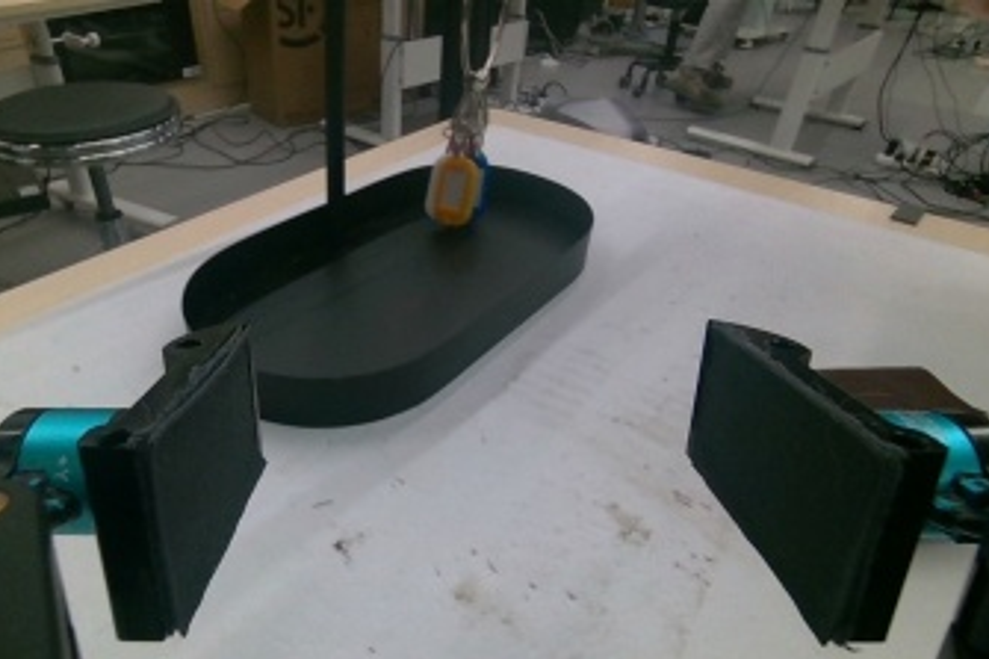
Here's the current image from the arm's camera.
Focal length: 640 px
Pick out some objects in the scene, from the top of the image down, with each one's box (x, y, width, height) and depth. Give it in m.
1. cardboard box: [221, 0, 160, 124]; 2.375 m
2. yellow and blue keychain: [425, 0, 83, 228]; 0.442 m
3. black oval tray: [183, 168, 410, 258]; 0.379 m

